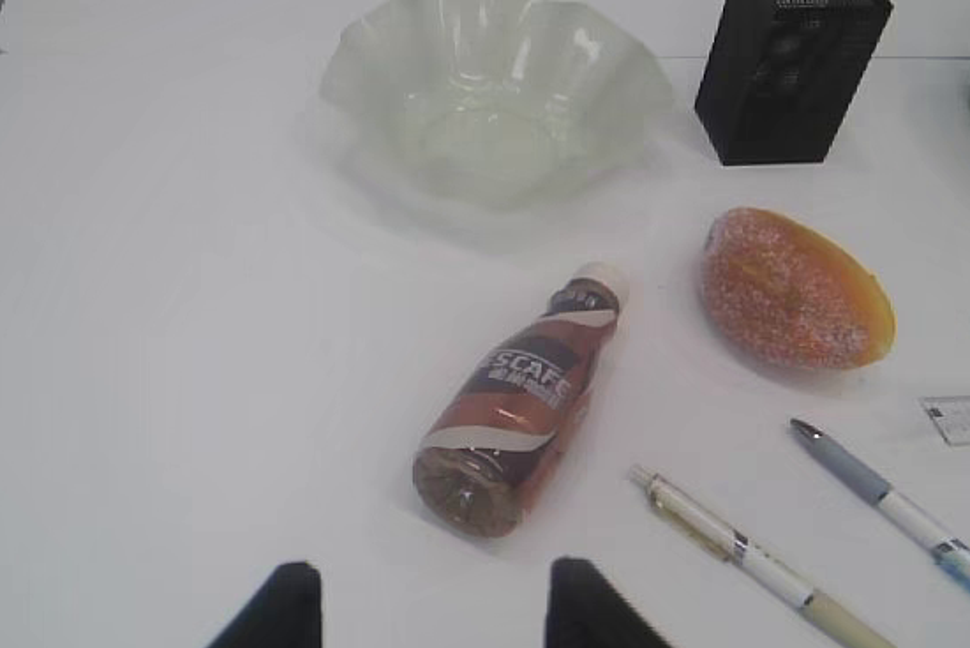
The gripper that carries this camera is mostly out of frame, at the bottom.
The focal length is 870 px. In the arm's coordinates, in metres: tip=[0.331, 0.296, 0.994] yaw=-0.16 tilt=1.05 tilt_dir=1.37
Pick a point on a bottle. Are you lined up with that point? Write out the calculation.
Bottle: pixel (524, 399)
Spot straight below the gripper: below the image
Gap right in the image ≈ 0.055 m
Gap up in the image ≈ 0.191 m
Image right, in the arm's axes = (cos(yaw), sin(yaw)) = (cos(-0.16), sin(-0.16)) = (0.987, -0.159)
Image up, in the arm's axes = (-sin(yaw), cos(yaw)) = (0.159, 0.987)
Move = gap right × image right + gap up × image up = 0.055 × (0.987, -0.159) + 0.191 × (0.159, 0.987) = (0.085, 0.180) m
Target = tip + move = (0.331, 0.296) + (0.085, 0.180) = (0.416, 0.476) m
Length of the move = √(0.085² + 0.180²) = 0.199 m
Lined up (within 0.02 m)? 0.199 ≥ 0.02, so no
